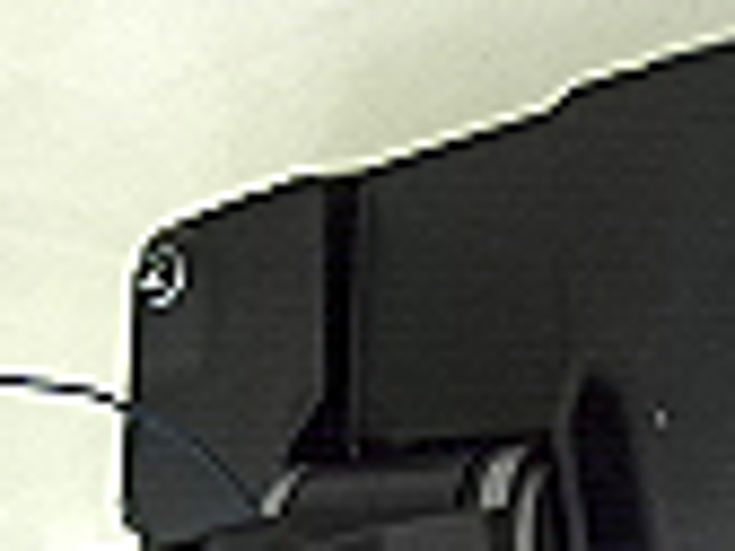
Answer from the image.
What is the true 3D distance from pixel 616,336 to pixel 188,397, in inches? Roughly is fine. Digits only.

15

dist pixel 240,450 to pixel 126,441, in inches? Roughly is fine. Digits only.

6

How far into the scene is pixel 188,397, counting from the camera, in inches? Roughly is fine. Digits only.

27

